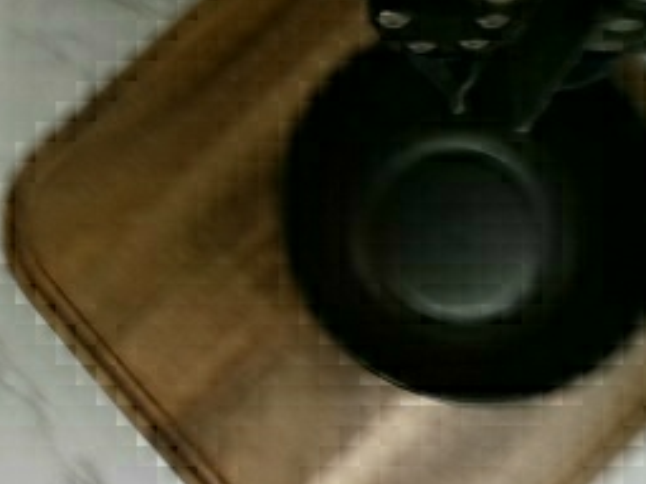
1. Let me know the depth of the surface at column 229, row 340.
The depth is 15.5 inches.
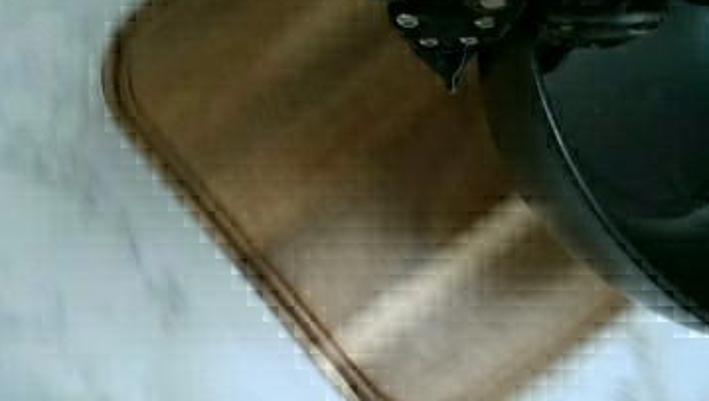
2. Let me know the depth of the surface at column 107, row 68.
The depth is 13.3 inches.
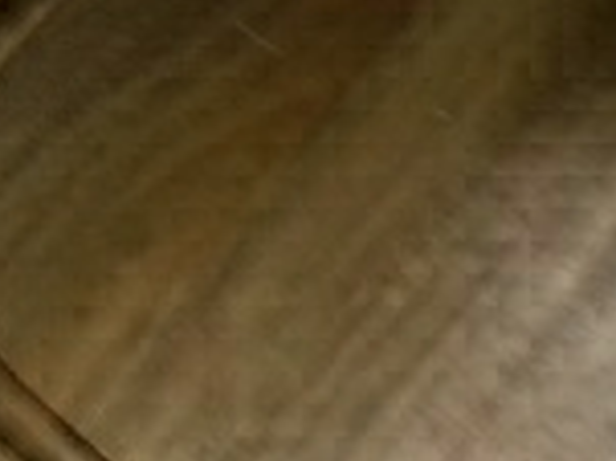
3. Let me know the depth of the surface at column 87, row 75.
The depth is 9.0 inches.
